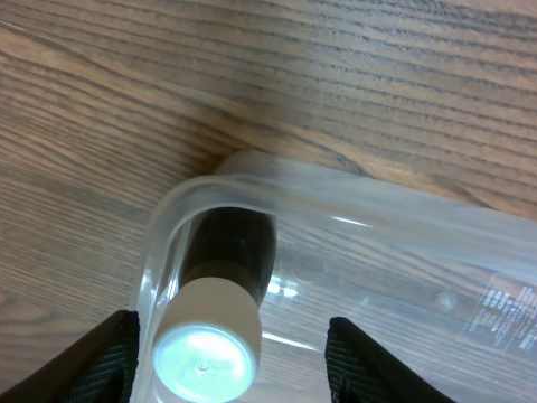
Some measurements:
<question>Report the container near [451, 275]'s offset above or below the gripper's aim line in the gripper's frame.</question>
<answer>Down by 57 mm</answer>
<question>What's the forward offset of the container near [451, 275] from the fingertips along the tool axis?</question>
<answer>98 mm</answer>
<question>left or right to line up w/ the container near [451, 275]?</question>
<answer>Right</answer>
